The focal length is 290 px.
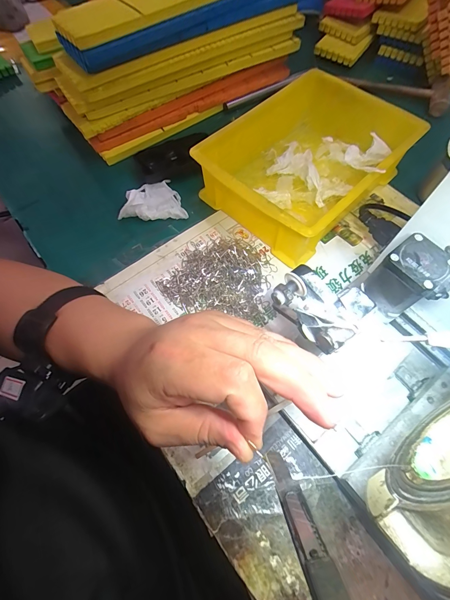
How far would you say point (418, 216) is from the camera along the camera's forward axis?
241 mm

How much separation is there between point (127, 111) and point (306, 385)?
435 millimetres

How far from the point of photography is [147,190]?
0.397 metres

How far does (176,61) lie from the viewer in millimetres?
390

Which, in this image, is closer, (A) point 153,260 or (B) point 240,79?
(A) point 153,260

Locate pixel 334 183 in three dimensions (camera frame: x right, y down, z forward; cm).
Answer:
(14.0, -14.9, 37.3)

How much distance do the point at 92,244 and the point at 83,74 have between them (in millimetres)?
195

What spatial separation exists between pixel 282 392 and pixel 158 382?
65mm

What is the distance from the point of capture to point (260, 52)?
0.443 metres

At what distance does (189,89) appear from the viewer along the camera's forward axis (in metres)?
0.429

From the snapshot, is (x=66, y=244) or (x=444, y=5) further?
(x=444, y=5)

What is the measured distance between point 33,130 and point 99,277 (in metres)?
0.311

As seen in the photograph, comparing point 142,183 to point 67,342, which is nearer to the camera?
point 67,342

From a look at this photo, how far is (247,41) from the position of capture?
423 millimetres

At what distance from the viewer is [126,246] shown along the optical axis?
36.7 cm

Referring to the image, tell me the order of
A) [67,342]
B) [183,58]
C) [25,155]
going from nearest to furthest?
[67,342], [183,58], [25,155]

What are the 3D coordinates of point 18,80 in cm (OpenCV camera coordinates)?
(-35.4, -37.7, 50.0)

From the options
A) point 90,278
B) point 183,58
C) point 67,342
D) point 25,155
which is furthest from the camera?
point 25,155

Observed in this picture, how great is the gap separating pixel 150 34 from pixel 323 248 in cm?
33.2

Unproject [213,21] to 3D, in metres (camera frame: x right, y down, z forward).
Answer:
(-0.015, -0.365, 0.382)

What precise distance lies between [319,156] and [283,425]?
334 mm

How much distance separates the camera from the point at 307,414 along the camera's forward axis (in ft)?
0.478

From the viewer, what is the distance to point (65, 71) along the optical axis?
0.359 meters
